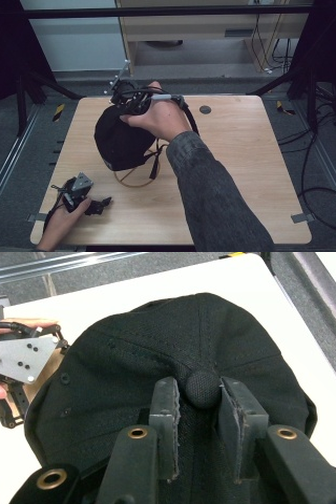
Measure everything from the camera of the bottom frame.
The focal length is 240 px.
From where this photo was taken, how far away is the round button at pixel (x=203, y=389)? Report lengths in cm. 9.7 centimeters
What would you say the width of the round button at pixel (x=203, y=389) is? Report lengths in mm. 14 millimeters
